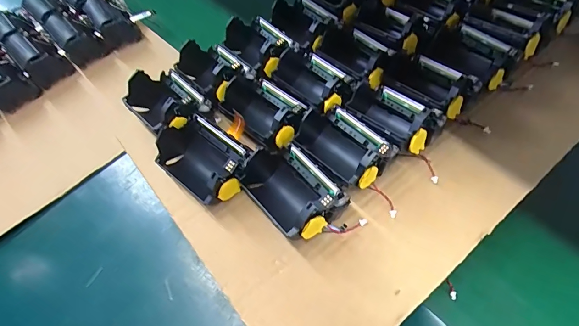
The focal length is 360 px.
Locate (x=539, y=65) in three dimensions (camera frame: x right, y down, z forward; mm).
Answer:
(244, -95, 354)

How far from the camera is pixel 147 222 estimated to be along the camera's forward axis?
1.142 feet

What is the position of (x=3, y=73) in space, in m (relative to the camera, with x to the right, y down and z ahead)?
(-0.313, -0.098, 0.396)

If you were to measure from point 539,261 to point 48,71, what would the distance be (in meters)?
0.55

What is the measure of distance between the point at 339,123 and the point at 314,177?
0.191 feet

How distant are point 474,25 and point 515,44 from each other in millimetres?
43

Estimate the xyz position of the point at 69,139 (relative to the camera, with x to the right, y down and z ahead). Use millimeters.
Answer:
(-280, -30, 461)

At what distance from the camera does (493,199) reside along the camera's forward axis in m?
0.29

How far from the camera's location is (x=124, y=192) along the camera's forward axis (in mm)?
365

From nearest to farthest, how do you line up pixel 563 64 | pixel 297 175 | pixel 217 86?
pixel 297 175 < pixel 217 86 < pixel 563 64

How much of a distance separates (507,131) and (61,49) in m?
0.49

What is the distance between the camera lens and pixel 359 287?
254mm

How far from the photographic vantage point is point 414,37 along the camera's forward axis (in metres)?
0.35

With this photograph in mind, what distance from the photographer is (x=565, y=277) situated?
31.7 centimetres

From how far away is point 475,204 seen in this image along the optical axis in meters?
0.28

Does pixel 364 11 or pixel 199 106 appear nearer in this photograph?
pixel 199 106

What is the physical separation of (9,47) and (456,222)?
48.6cm

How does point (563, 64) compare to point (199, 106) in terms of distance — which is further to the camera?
point (563, 64)

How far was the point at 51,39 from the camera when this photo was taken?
1.432 ft

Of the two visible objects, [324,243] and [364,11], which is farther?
[364,11]

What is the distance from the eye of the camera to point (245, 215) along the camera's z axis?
0.28 metres

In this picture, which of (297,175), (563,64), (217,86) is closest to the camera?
(297,175)

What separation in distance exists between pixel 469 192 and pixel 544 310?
11.7 cm
